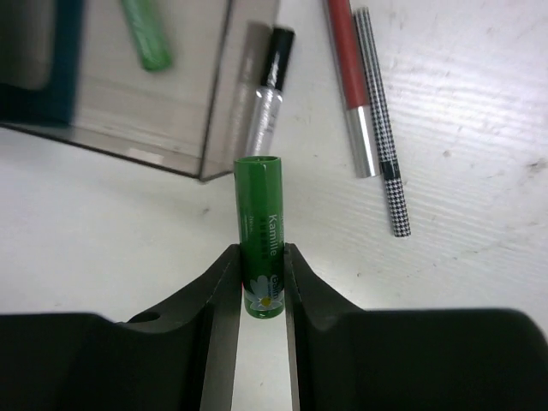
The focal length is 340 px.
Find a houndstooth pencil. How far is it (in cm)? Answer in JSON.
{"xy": [381, 119], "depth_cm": 19.6}
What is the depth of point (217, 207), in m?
0.228
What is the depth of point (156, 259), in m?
0.245
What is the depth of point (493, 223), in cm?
19.7
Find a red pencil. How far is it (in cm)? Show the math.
Position in the image: (360, 119)
Opposite edges: (342, 89), (365, 85)
Size in pixels = √((365 - 342)² + (89 - 85)²) = 23 px
Real size ≈ 1.3 cm
Depth = focal length × real size / size in pixels = 340 × 1.3 / 23 = 19.2 cm
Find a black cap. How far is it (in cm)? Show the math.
Position in the image: (272, 77)
Opposite edges: (266, 55), (288, 60)
Size in pixels = √((288 - 266)² + (60 - 55)²) = 23 px
Real size ≈ 1.3 cm
Depth = focal length × real size / size in pixels = 340 × 1.3 / 23 = 19.2 cm
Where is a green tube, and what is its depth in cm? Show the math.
Position in the image: (258, 175)
Opposite edges: (239, 238), (282, 236)
Size in pixels = √((282 - 239)² + (238 - 236)²) = 43 px
Real size ≈ 1.7 cm
Depth = focal length × real size / size in pixels = 340 × 1.7 / 43 = 13.4 cm
